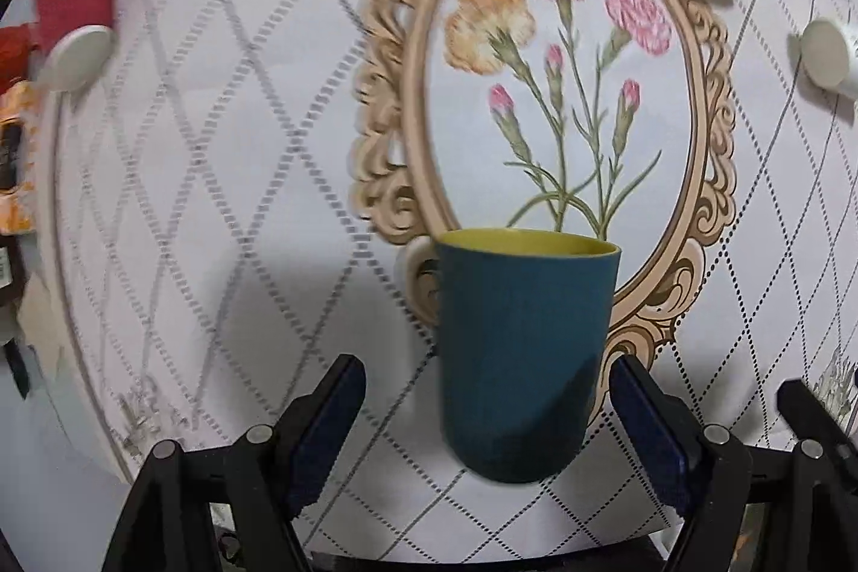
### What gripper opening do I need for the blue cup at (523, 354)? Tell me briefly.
Around 6.4cm, I'd say.

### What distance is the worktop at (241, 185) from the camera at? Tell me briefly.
Close to 17.0cm.

